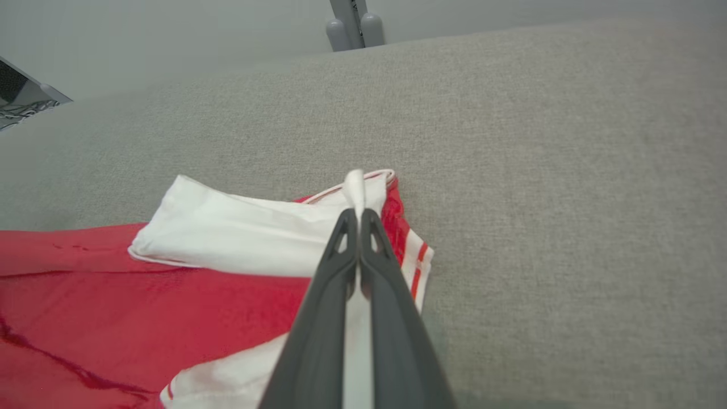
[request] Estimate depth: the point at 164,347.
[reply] About 0.178 meters from the camera.
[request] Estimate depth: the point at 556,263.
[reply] About 0.152 meters from the camera.
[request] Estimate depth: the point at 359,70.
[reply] About 0.271 meters from the camera.
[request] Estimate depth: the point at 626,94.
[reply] About 0.190 meters from the camera.
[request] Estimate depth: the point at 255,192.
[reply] About 0.219 meters from the camera.
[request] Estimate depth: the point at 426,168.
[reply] About 0.195 meters from the camera.
